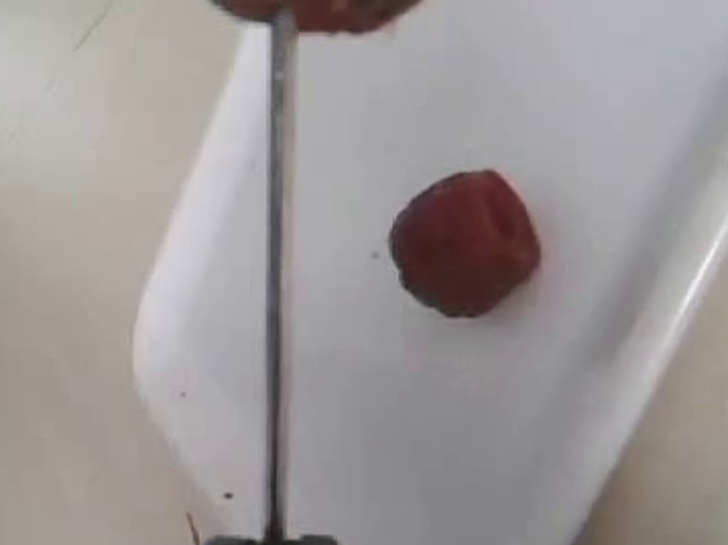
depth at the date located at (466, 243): 6.9 inches
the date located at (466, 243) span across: 1.0 inches
